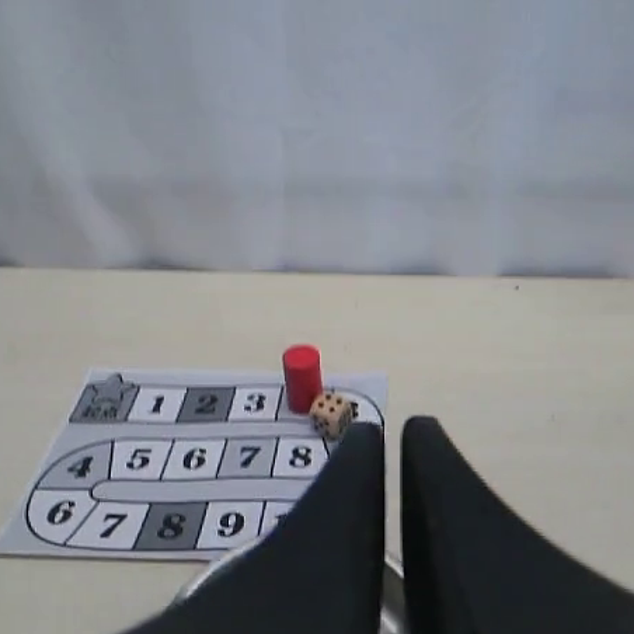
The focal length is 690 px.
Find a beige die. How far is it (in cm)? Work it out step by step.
Position in the image: (330, 410)
Opposite edges: (317, 430), (344, 397)
Apparent span = √((344 − 317)² + (430 − 397)²) = 43 px
True span ≈ 3.7 cm
Depth = focal length × true span / apparent span = 690 × 3.7 / 43 = 59.4 cm
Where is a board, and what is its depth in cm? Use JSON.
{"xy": [167, 466], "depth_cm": 59.4}
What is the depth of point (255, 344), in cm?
72.8
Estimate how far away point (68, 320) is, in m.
0.771
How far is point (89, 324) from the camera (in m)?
0.763
